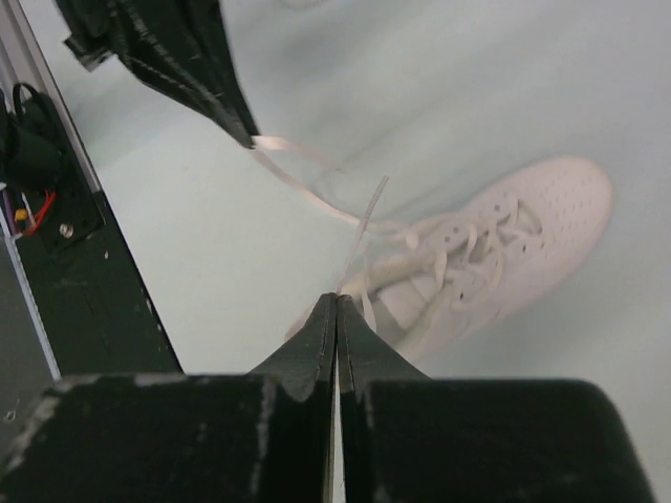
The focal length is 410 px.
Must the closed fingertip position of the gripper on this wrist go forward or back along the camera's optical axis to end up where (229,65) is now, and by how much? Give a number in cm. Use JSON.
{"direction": "forward", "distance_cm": 7.2}

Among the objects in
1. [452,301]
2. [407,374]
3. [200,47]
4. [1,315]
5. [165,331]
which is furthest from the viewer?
[1,315]

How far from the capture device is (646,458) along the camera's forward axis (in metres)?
0.32

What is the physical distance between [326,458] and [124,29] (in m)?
0.20

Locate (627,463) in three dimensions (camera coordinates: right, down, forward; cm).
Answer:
(2.1, 1.6, 3.0)

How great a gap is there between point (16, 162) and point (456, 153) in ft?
1.45

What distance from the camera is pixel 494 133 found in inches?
14.94

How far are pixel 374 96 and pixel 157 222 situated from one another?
0.26m

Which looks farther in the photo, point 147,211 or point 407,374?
point 147,211

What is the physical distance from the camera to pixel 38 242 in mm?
454

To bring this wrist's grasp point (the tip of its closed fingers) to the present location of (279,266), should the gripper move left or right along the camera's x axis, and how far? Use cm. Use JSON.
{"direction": "left", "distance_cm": 5.8}

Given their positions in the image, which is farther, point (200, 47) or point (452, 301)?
point (452, 301)

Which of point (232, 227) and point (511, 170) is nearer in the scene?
point (511, 170)

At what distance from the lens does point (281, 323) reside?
389 mm

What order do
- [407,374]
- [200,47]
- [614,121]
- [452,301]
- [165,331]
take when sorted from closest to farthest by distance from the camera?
[407,374], [200,47], [452,301], [614,121], [165,331]

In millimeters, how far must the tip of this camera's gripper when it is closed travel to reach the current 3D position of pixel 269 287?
257

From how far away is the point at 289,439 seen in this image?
0.151 feet

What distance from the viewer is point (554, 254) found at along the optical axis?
29.9 centimetres

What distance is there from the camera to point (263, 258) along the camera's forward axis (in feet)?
1.32

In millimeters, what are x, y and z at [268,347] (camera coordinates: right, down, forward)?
(-67, 88, 388)

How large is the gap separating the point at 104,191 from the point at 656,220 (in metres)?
0.54

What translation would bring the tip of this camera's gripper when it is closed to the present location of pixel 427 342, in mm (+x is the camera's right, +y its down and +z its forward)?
(59, 41, 121)

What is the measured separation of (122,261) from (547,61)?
46.9cm

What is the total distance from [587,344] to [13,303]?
580 mm

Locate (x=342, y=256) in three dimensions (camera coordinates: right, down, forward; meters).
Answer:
(0.002, 0.002, 0.388)

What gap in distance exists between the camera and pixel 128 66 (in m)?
0.22

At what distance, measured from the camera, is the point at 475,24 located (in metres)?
0.40
